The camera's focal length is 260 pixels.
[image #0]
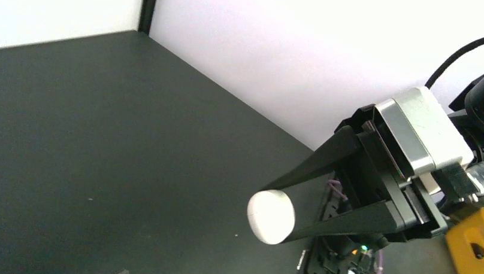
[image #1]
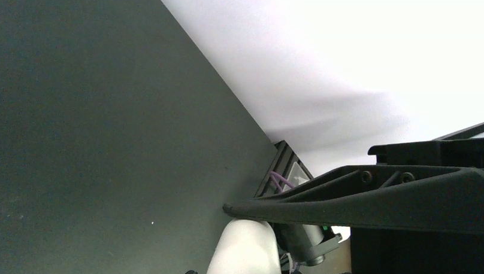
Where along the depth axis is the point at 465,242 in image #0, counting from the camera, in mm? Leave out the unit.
610
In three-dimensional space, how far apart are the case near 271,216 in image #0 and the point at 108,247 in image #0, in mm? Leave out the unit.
266
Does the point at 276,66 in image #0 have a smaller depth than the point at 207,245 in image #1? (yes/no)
no
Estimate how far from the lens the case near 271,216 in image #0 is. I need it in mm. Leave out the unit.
196
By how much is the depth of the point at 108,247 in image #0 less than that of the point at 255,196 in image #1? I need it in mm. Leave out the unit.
178
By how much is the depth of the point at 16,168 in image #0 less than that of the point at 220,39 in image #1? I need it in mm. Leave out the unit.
287
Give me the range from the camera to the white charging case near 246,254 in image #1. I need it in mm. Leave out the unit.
88
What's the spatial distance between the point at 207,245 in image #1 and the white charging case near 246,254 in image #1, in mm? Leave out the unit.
339
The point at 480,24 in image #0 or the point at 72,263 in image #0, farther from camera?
point at 480,24 in image #0
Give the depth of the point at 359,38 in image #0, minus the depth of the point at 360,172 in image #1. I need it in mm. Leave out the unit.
482
